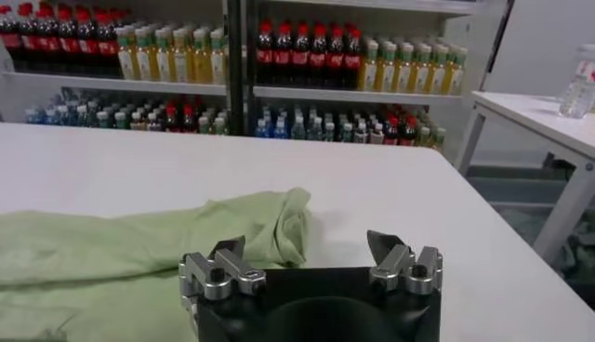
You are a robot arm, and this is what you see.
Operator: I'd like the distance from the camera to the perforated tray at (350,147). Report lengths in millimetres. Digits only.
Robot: not in frame
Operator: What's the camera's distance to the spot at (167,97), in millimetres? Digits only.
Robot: 1478
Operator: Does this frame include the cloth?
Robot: yes
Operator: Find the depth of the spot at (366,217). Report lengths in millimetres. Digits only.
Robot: 404
